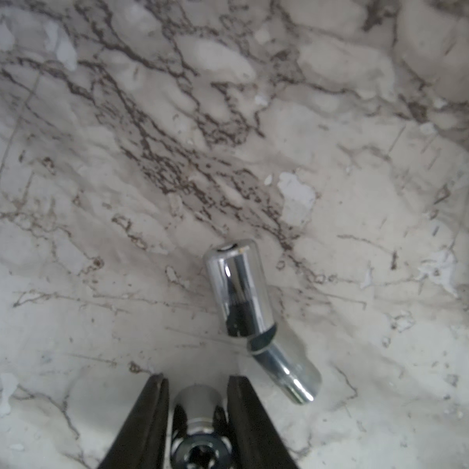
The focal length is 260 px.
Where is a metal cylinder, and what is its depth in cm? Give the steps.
Location: (199, 443)
Edge pixels: (172, 426), (227, 426)
Apparent span = 227 - 172 = 55 px
True span ≈ 1.7 cm
Distance = focal length · true span / apparent span = 260 · 1.7 / 55 = 8.0 cm
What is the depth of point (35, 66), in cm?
8.4
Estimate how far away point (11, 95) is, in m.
0.085
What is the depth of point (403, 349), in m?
0.100
